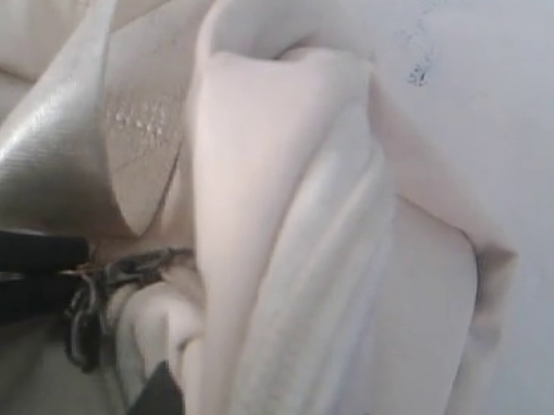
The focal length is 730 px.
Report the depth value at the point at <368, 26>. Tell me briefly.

Around 30.8cm.

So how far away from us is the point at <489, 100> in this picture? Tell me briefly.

Approximately 29.7cm.

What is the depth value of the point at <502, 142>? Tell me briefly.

I'd say 29.2cm.

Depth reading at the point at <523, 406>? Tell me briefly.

Roughly 26.5cm from the viewpoint.

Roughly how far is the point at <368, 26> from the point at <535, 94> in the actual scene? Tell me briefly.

Looks like 7.1cm.

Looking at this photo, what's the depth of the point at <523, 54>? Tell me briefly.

The point at <523, 54> sits about 30.0cm away.

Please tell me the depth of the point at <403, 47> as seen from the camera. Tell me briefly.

Close to 30.6cm.

